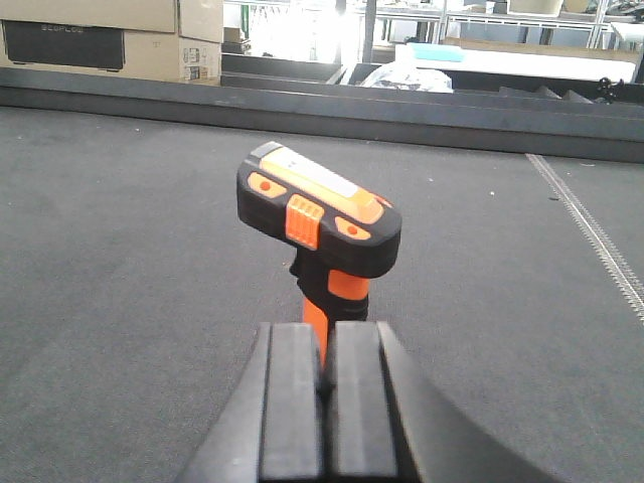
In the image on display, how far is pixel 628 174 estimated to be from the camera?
0.847m

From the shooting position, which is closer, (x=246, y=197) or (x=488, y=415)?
(x=246, y=197)

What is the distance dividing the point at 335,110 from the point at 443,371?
63.4 centimetres

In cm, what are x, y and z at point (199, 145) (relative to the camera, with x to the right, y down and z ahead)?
(-21.7, -14.6, 89.3)

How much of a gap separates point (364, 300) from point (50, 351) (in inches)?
10.72

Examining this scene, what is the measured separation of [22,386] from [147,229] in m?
0.258

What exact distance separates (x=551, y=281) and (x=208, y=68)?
0.904 metres

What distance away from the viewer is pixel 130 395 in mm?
374

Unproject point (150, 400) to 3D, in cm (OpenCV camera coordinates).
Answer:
(-12.6, 13.1, 37.0)

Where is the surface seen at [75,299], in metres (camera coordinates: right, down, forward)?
(-0.234, 0.071, 0.477)

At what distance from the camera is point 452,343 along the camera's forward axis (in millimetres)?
446

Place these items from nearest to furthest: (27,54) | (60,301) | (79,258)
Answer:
(60,301) → (79,258) → (27,54)

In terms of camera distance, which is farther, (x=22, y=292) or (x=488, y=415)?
(x=22, y=292)

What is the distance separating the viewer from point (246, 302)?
0.484m

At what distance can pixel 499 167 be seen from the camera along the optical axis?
85.2cm

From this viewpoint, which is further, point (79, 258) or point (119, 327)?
point (79, 258)

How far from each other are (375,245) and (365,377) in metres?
0.192

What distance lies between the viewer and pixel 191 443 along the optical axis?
0.339 meters

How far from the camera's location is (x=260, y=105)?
37.81 inches

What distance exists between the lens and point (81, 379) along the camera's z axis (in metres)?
0.386

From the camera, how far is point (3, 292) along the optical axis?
1.580ft

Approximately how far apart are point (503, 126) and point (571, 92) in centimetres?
107.3

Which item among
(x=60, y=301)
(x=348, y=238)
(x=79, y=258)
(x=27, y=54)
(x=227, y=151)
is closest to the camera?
(x=348, y=238)
